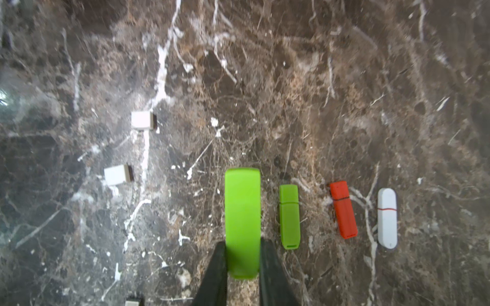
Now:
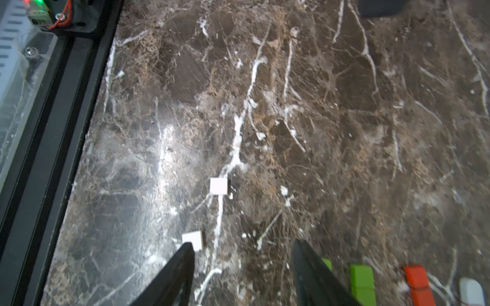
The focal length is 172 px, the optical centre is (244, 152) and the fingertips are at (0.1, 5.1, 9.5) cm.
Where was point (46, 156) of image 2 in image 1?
out of view
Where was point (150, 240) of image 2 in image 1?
[72, 179]
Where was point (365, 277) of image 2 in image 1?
[290, 193]
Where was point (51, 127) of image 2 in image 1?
out of view
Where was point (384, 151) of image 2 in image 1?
[318, 78]
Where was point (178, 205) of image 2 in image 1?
[100, 143]
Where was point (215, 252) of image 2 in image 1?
[143, 185]
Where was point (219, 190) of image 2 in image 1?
[141, 123]
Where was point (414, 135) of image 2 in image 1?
[349, 61]
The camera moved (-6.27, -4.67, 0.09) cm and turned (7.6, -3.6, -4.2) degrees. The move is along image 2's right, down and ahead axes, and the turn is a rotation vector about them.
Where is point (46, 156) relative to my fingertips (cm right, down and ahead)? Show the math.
In image 1: out of view, so can't triangulate
Estimated depth ≈ 17.7 cm
Right of the camera = (x − centre x) × depth ÷ focal length = (46 − 244) × 17.7 ÷ 172 = -20.4 cm
Down from the camera = (y − centre y) × depth ÷ focal length = (156 − 152) × 17.7 ÷ 172 = 0.4 cm
From the fingertips = (right, down, depth) − fingertips = (-20.4, 0.4, 17.7) − (0.1, 5.1, 9.5) = (-20.5, -4.7, 8.2) cm
Between the fingers? no
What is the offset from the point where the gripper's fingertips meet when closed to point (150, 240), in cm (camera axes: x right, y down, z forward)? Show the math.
In image 1: (72, 179)
Lens distortion: small
With the camera's turn undone = (72, 179) rotated by (-7.6, 3.6, 4.2) degrees = (86, 189)
Parallax in x = 86 − 150 = -64 px
Pixels from centre = 86 − 244 = -158 px
Depth = (focal length × move right − pixels from centre × move ahead) ÷ parallax = (172 × (-6.27) − (-158) × 0.09) ÷ (-64) = (-1078.44 − (-14.22)) ÷ (-64) = -1064.22 ÷ (-64) = 16.6 cm
Right of the camera ≈ -9.1 cm
Down from the camera ≈ 8.1 cm
From the fingertips = (right, down, depth) − fingertips = (-9.1, 8.1, 16.6) − (0.1, 5.1, 9.5) = (-9.2, 3.0, 7.1) cm
Between the fingers? no
